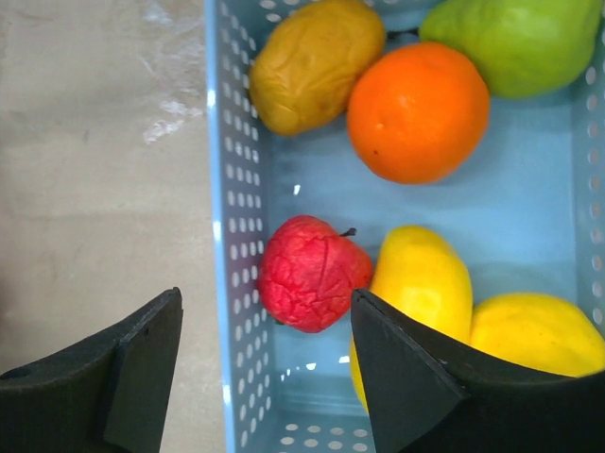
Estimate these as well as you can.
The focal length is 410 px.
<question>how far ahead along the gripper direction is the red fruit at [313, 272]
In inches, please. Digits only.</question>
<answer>2.2</answer>
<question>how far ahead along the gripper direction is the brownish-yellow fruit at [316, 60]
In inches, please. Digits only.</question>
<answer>5.5</answer>
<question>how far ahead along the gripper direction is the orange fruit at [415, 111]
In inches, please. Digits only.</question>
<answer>3.9</answer>
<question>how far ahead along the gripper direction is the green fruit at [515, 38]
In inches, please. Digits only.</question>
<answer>4.6</answer>
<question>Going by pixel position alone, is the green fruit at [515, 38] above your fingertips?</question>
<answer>yes</answer>
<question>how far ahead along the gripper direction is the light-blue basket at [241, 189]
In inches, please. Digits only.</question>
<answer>3.8</answer>
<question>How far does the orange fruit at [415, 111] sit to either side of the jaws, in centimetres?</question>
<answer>right by 7.3</answer>
